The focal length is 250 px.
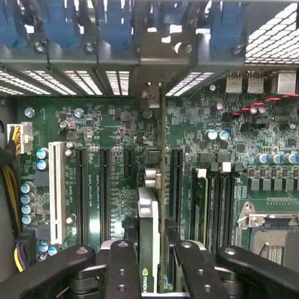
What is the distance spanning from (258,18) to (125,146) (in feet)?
0.450

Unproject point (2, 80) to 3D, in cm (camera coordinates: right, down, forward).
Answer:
(-8.4, -4.0, 13.5)

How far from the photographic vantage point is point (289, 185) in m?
0.225

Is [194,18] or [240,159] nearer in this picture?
[194,18]

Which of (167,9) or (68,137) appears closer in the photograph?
(167,9)

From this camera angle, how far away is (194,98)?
0.217 m

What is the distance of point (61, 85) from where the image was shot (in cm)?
15.3

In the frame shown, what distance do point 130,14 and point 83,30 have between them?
0.021 meters

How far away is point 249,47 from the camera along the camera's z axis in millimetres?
149

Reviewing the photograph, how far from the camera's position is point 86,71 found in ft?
0.382

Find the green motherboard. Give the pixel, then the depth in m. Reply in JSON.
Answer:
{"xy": [97, 124], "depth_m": 0.212}

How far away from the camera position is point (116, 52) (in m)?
0.102

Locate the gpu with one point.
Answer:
(148, 218)

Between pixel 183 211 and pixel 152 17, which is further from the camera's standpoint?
pixel 183 211

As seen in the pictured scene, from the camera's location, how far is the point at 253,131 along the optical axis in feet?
0.735

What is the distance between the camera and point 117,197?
0.715ft

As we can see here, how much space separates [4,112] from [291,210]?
26.9 centimetres

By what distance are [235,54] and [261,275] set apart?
3.45 inches

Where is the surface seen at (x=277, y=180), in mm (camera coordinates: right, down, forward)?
(113, 28, 224)

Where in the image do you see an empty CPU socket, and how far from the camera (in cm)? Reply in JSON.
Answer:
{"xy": [272, 230], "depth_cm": 23.0}
